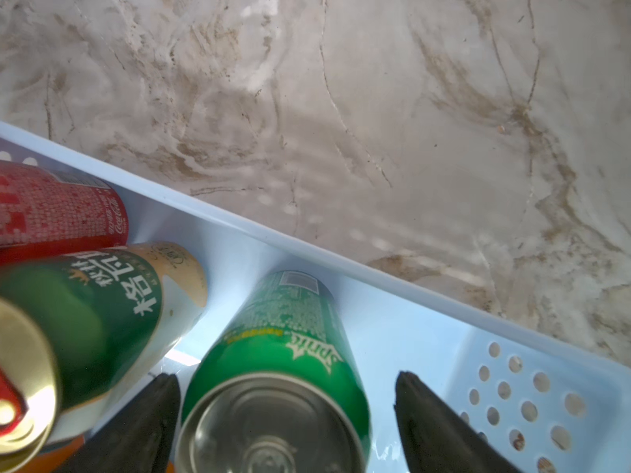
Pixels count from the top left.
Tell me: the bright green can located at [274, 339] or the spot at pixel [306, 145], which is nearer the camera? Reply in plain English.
The bright green can located at [274, 339] is in front.
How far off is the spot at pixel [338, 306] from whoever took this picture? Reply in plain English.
Looks like 7.4 in.
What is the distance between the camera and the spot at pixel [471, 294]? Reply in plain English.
7.6 in.
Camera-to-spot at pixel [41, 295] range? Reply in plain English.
It's roughly 2.9 in from the lens.
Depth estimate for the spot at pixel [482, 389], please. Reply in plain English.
It's about 6.7 in away.
